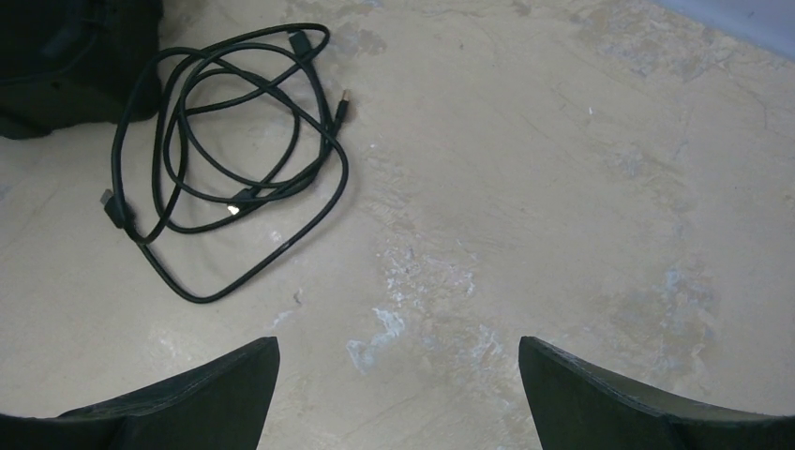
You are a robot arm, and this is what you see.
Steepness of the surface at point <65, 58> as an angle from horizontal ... 6°
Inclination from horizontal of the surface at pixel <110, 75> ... 89°
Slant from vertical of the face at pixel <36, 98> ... 7°
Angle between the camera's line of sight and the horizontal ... 75°
